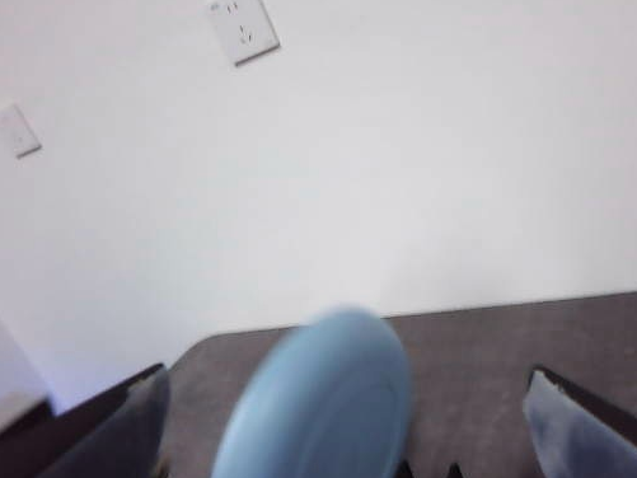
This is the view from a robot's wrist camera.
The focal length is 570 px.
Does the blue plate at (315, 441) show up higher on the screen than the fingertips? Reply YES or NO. NO
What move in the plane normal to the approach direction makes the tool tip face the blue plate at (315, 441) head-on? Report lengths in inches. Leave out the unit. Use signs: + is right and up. [-0.7, -4.5]
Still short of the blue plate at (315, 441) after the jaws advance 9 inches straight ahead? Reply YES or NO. NO
